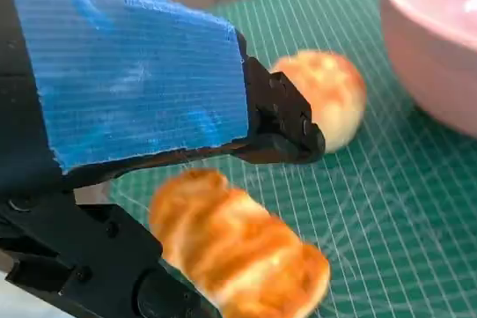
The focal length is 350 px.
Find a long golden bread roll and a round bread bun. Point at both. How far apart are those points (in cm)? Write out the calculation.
Long golden bread roll: pixel (265, 278), depth ≈ 16.6 cm
Round bread bun: pixel (326, 77), depth ≈ 22.4 cm
Offset across the image ≈ 12.5 cm
Depth offset = 22.4 − 16.6 = 5.8 cm
Distance = √(offset across the image² + depth offset²) = √(12.5² + 5.8²) = 13.8 cm
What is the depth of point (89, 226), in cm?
7.6
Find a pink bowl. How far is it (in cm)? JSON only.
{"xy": [458, 39], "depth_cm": 15.3}
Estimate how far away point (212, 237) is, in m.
0.176
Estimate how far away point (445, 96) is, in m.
0.186
